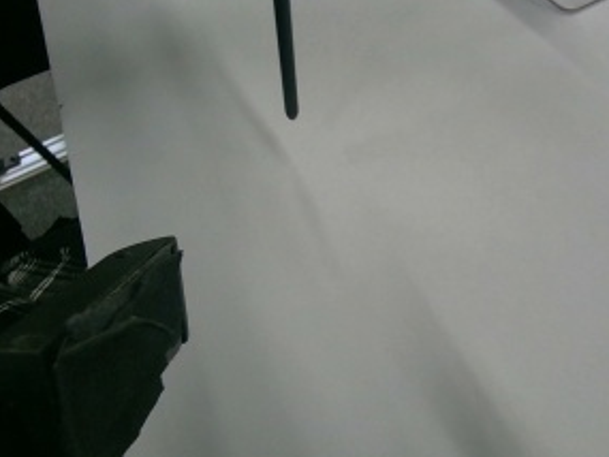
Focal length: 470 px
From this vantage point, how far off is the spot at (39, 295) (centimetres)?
About 31.5 cm from the camera.
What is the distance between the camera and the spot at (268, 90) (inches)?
Close to 10.3 in.
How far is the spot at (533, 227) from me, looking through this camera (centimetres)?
It's about 18.7 cm away.
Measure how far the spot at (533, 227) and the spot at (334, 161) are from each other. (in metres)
~0.097 m
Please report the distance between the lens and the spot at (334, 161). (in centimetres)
Maybe 22.8 cm.
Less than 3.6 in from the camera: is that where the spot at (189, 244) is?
No
